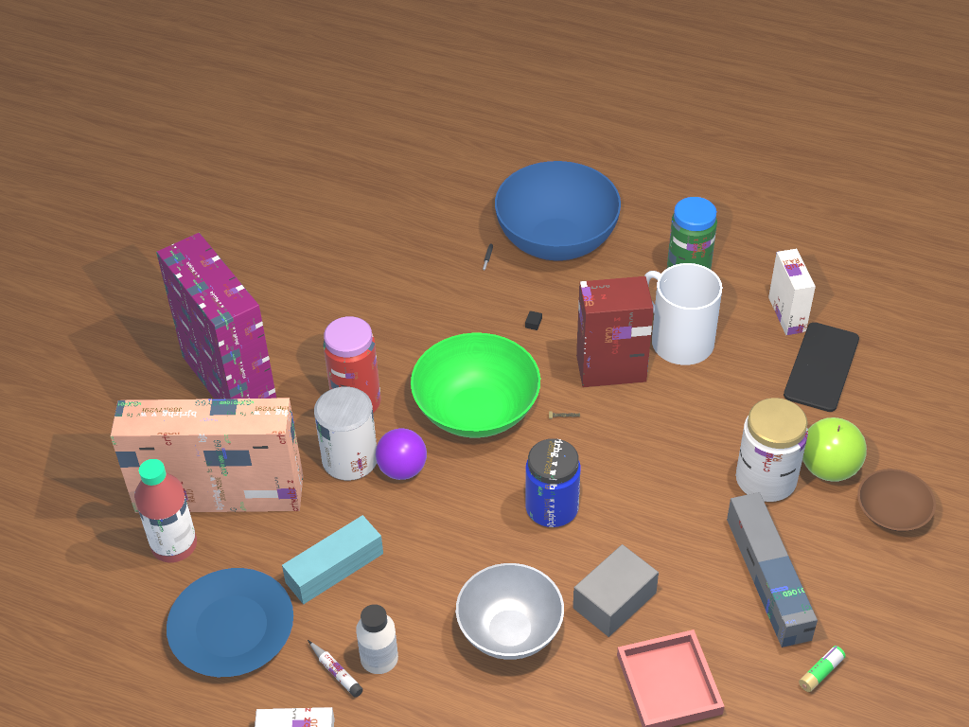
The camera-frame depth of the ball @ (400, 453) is 193 centimetres.
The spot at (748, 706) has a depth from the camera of 175 centimetres.
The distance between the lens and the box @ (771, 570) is 182 centimetres.
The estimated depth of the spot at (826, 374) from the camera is 207 centimetres.
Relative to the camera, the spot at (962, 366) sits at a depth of 209 centimetres.
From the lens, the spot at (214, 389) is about 204 centimetres away.
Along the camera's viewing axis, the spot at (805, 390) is 205 centimetres out.
